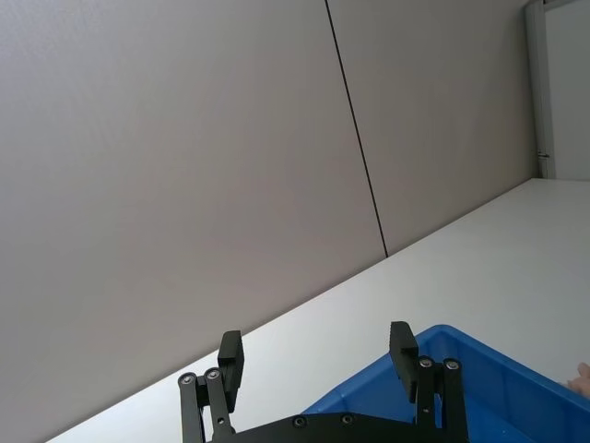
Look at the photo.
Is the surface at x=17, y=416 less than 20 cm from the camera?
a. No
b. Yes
a. No
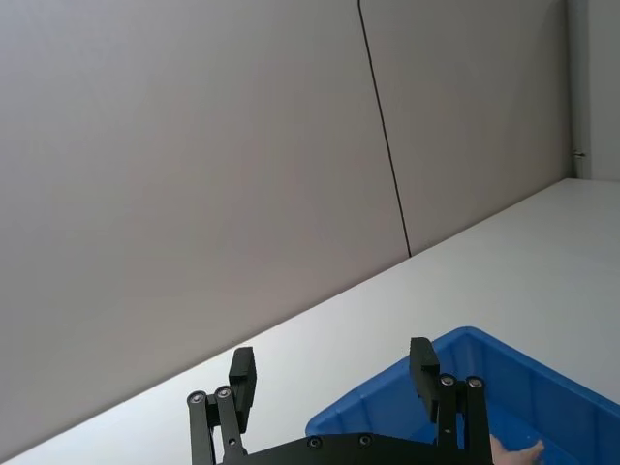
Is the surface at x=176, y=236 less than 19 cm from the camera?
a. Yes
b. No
b. No
